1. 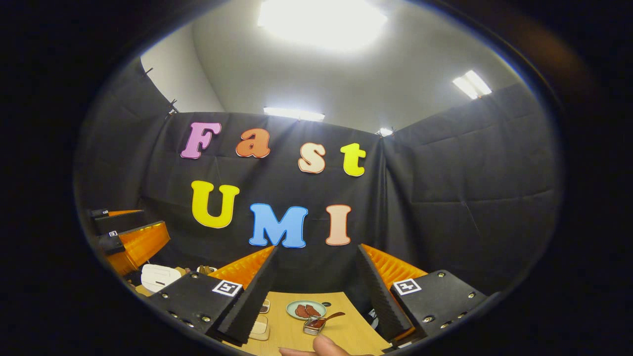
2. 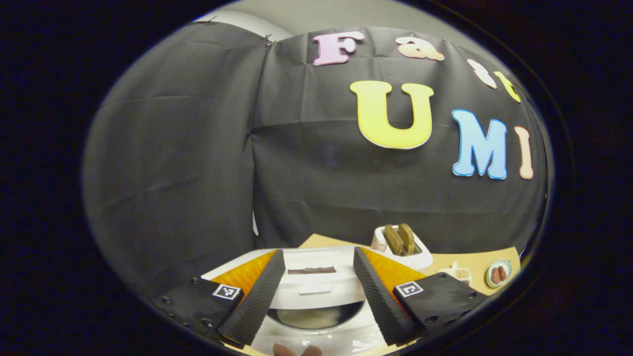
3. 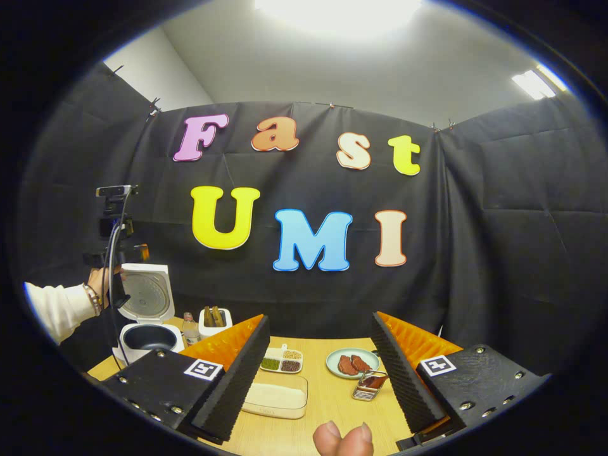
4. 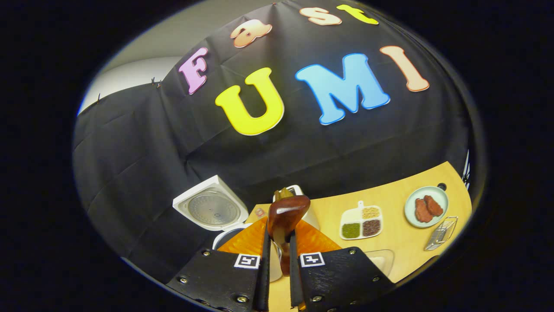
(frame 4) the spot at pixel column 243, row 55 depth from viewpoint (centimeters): 46.1
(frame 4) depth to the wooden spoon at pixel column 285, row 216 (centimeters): 8.7
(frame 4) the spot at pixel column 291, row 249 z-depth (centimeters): 8.0
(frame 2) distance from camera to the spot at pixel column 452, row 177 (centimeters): 46.5
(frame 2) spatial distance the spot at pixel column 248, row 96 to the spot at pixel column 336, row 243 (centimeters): 97.8
